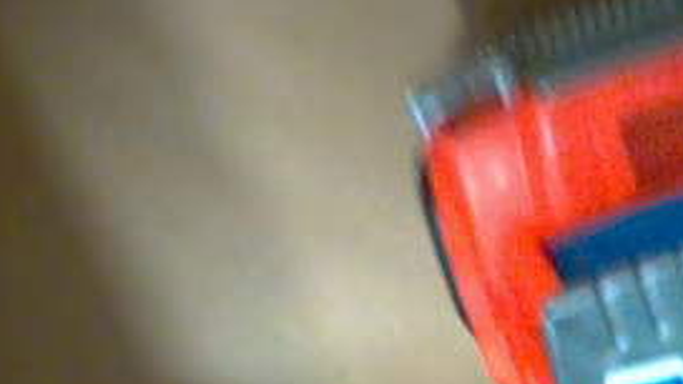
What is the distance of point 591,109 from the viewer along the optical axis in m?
0.093

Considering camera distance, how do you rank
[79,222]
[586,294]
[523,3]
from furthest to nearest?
1. [79,222]
2. [523,3]
3. [586,294]

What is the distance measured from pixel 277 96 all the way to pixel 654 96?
2.69 inches

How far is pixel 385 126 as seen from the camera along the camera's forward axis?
0.141 metres

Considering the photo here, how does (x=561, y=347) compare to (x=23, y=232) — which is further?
(x=23, y=232)

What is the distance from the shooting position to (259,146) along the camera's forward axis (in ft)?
0.474

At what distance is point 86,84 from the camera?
0.145 metres

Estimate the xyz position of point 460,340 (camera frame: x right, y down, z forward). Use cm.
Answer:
(2.3, 2.8, 15.1)

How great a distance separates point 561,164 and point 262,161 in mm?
65

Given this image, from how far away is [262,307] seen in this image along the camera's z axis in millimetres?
154

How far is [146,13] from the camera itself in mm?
140

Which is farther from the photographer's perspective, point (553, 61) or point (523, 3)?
point (523, 3)

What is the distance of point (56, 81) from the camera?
14.5 cm

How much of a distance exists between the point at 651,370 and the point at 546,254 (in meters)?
0.017

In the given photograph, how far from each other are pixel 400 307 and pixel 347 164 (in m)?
0.029

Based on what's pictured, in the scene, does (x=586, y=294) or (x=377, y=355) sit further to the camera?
(x=377, y=355)

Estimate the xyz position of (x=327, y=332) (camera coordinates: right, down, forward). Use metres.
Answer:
(-0.002, 0.026, 0.154)

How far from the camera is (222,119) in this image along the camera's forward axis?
0.144m

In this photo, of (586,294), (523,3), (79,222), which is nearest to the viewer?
(586,294)

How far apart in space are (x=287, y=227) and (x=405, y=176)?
2.3 centimetres

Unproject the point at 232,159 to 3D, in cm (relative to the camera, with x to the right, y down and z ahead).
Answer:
(-1.9, -0.6, 14.6)

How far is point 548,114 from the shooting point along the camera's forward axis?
0.308 ft

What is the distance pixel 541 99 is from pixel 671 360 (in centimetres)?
3.3
